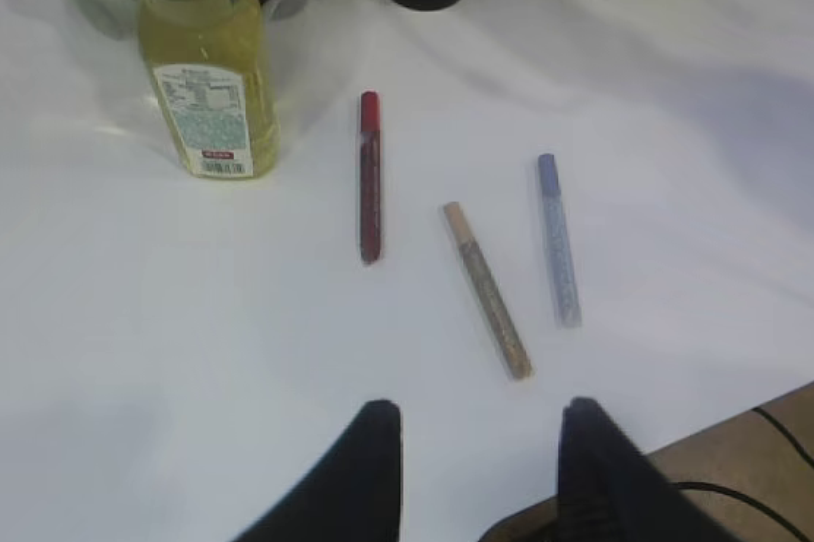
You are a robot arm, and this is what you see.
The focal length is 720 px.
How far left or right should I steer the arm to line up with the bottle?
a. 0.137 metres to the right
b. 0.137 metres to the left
b

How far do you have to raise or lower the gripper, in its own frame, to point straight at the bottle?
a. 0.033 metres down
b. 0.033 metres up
b

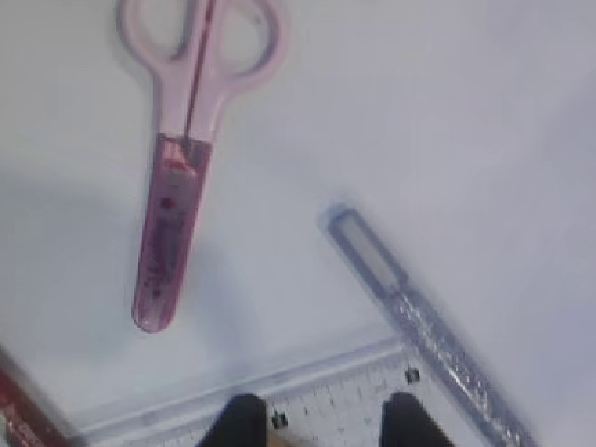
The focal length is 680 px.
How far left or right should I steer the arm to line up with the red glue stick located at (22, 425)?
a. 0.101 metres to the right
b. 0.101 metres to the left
b

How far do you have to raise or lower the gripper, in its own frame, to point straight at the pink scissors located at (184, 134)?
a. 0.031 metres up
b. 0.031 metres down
a

